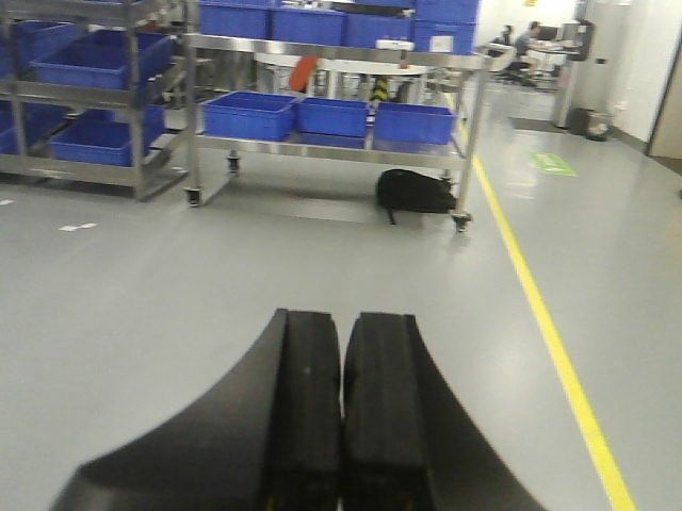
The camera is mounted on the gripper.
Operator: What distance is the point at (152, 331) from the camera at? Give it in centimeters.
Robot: 170.1 centimeters
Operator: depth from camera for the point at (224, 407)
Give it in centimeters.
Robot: 8.1 centimeters
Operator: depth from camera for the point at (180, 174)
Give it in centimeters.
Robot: 329.9 centimeters
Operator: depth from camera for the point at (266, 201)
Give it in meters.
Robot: 2.927 meters
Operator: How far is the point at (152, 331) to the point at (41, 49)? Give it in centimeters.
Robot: 207.3 centimeters
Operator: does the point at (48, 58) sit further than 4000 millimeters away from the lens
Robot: Nope
